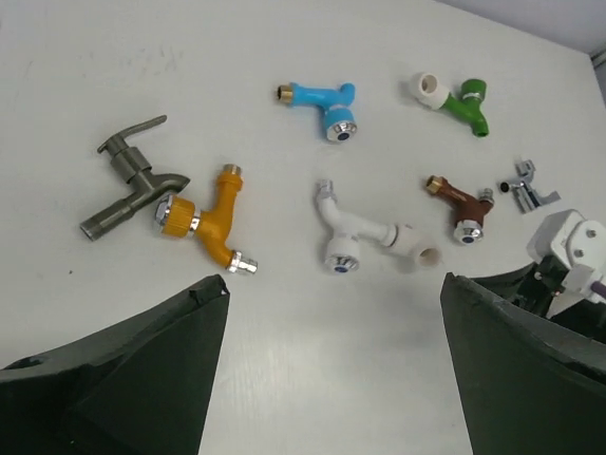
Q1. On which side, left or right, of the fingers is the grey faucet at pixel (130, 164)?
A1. left

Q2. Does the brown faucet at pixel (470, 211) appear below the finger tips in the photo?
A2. no

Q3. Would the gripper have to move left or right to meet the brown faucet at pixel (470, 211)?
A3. right

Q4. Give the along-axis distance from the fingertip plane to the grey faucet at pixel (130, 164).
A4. 215 millimeters

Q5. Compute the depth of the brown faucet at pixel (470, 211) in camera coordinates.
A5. 549 millimeters

